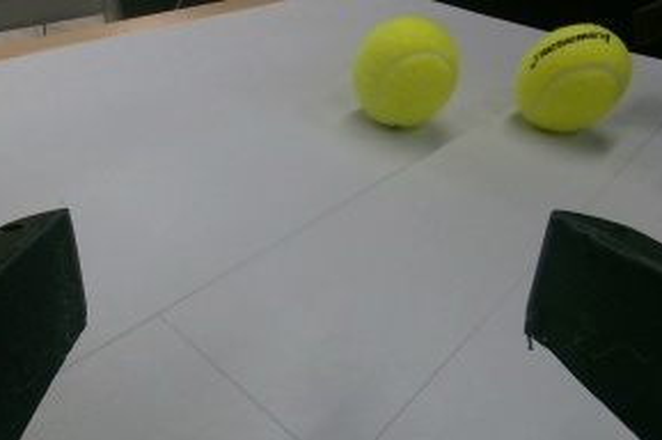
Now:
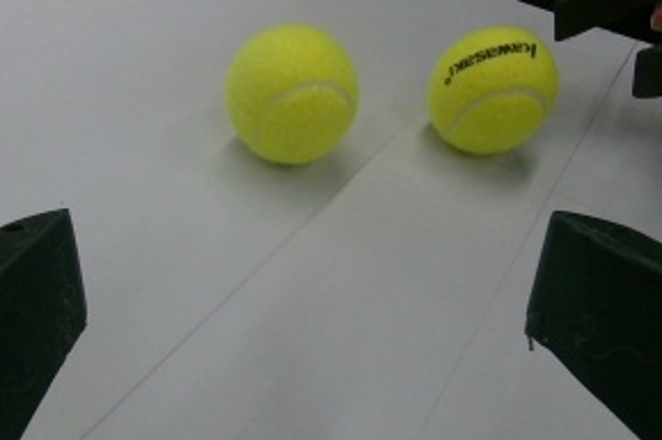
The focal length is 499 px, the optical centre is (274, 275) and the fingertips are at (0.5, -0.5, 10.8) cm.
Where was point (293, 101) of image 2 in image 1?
[409, 63]
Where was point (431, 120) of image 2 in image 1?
[518, 108]
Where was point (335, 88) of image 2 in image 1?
[442, 57]
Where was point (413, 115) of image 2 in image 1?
[502, 108]
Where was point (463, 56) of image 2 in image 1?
[547, 45]
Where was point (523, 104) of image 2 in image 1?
[599, 78]
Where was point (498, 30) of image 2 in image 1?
[577, 26]
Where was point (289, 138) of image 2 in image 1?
[403, 95]
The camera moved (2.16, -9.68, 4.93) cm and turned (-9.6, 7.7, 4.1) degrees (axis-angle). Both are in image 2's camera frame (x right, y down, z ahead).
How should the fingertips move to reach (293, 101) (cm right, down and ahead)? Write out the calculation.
Match in image 1: (409, 63)
Lens distortion: small
Corrected for the turn = (409, 63) rotated by (9.6, -7.7, -4.1) degrees = (329, -45)
Shift in y = -45 - 101 = -146 px
Pixels from centre = -45 - 275 = -320 px
Depth = (focal length * move down - pixels from centre * move ahead) / shift = (499 * (-9.68) - (-320) * 4.93) / (-146) = (-4830.32 - (-1577.6)) / (-146) = -3252.72 / (-146) = 22.3 cm
Right of the camera = (x - centre x) * depth / focal length = (293 - 274) * 22.3 / 499 = 0.8 cm
Down from the camera = (y - centre y) * depth / focal length = (101 - 275) * 22.3 / 499 = -7.8 cm
From the fingertips = (right, down, depth) - fingertips = (0.8, -7.8, 22.3) - (0.5, -0.5, 10.8) = (0.3, -7.3, 11.5) cm
If I closed now, would that point be between the fingertips? no
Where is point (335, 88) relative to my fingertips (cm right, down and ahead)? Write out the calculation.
Match in image 1: (442, 57)
Lens distortion: small
Corrected for the turn = (442, 57) rotated by (9.6, -7.7, -4.1) degrees = (362, -52)
Shift in y = -52 - 88 = -140 px
Pixels from centre = -52 - 275 = -327 px
Depth = (focal length * move down - pixels from centre * move ahead) / shift = (499 * (-9.68) - (-327) * 4.93) / (-140) = (-4830.32 - (-1612.11)) / (-140) = -3218.21 / (-140) = 23.0 cm
Right of the camera = (x - centre x) * depth / focal length = (335 - 274) * 23.0 / 499 = 2.8 cm
Down from the camera = (y - centre y) * depth / focal length = (88 - 275) * 23.0 / 499 = -8.6 cm
From the fingertips = (right, down, depth) - fingertips = (2.8, -8.6, 23.0) - (0.5, -0.5, 10.8) = (2.3, -8.1, 12.2) cm
If I closed now, would that point be between the fingertips? no
